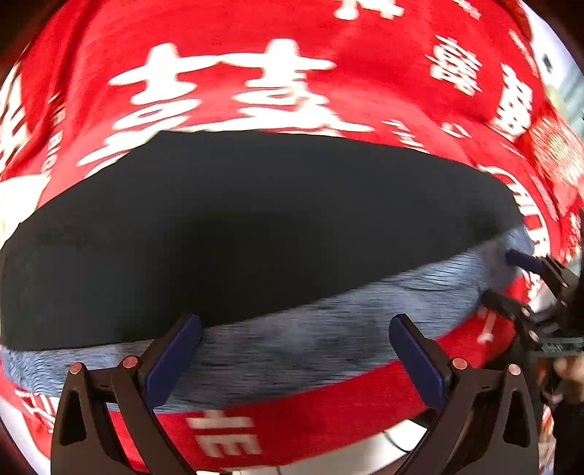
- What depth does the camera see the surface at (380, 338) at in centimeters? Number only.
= 13.2
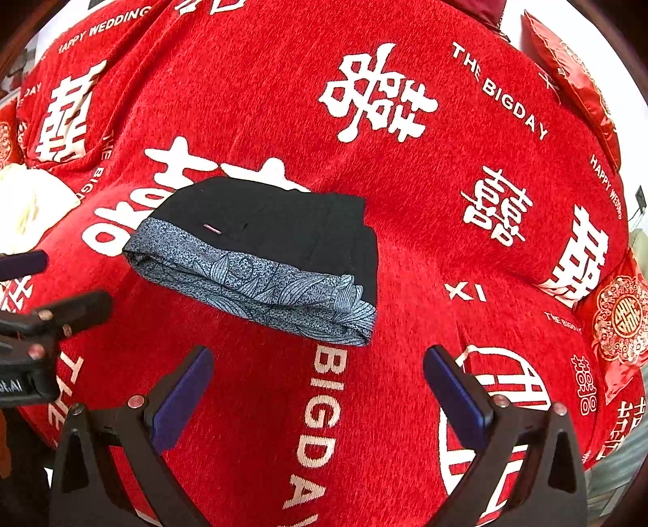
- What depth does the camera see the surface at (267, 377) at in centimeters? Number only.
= 21.6
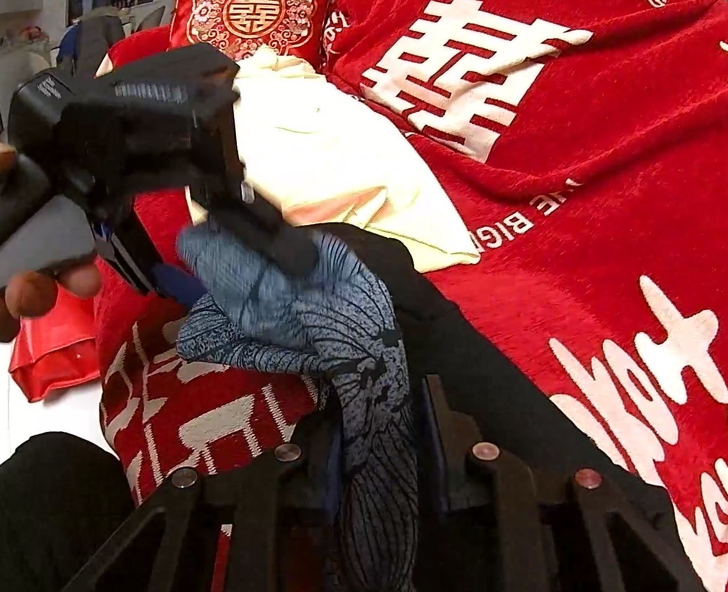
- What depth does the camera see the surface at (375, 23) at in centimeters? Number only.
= 57.7
